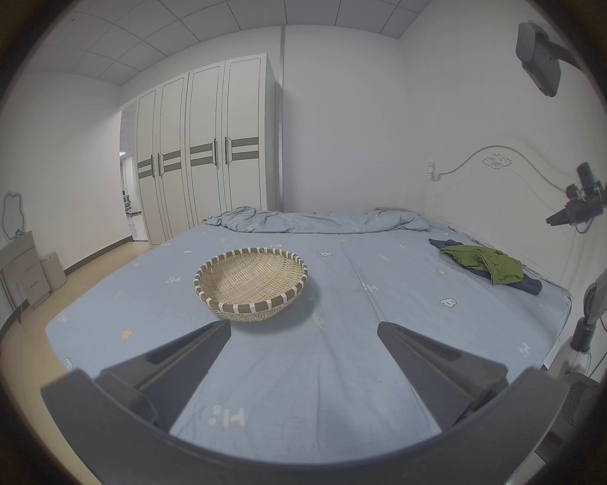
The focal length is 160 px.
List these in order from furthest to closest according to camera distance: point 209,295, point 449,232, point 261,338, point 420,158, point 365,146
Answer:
point 365,146
point 420,158
point 449,232
point 209,295
point 261,338

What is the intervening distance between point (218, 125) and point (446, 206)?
6.745ft

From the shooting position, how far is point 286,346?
0.880 feet

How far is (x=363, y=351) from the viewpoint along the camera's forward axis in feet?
0.829

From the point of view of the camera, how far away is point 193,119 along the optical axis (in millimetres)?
1085

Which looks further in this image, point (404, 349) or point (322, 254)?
point (322, 254)

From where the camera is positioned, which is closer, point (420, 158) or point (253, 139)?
point (253, 139)

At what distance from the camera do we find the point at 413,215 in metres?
1.048

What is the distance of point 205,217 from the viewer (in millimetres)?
1428

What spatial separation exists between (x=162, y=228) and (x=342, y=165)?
2143 millimetres

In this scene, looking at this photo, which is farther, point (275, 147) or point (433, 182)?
point (275, 147)

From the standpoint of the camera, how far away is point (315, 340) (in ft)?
0.921

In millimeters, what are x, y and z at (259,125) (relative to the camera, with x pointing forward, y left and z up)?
(1155, 380, 968)

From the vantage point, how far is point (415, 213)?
42.78 inches

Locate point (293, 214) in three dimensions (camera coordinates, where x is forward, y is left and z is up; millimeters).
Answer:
(1056, 78, 182)

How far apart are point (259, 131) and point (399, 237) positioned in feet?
4.314

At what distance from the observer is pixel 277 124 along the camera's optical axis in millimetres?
1546

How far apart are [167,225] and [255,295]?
68.48 inches

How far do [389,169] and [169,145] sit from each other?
7.907 ft

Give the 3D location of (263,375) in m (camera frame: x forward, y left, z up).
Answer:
(0.211, 0.066, -0.211)

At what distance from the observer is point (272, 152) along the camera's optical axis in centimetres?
150.1

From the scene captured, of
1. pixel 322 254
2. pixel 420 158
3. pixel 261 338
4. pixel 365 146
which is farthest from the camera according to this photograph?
pixel 365 146

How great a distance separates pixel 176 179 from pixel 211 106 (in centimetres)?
75.3
